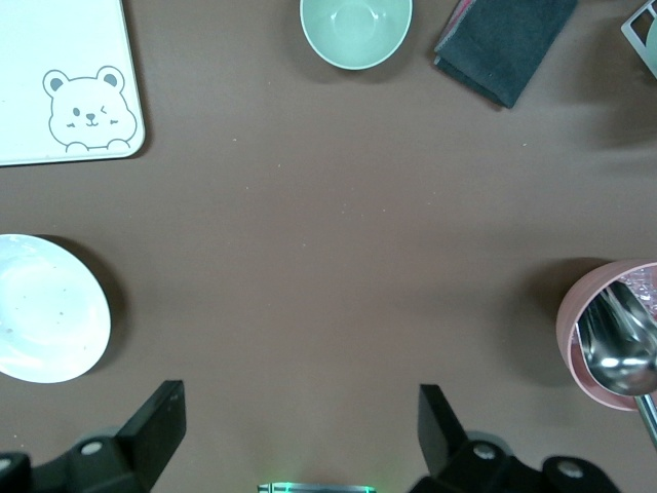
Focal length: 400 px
depth of the surface at [274, 450]
Reply in plain English.
The camera is 64.0 centimeters from the surface at [274, 450].
Does the surface at [270, 229] appear deeper in the image than the surface at [157, 456]? Reply YES or NO.
YES
Between the surface at [248, 43] and the surface at [111, 102], how far is it? Reply in plain English.
About 19.2 centimeters apart.
Figure out the depth difference between the surface at [486, 320] and the closer surface at [248, 43]
Reply in plain English.
Roughly 8.7 centimeters.
Kindly provide the distance between the surface at [270, 229] and the surface at [298, 137]. Reply in plain English.
My estimate is 12.8 centimeters.
distance from camera to the surface at [111, 102]? Reply in plain English.
The camera is 50.4 centimeters from the surface at [111, 102].
How far away does the surface at [298, 137] sit from the point where this was shot? Reply in plain English.
About 51.1 centimeters.
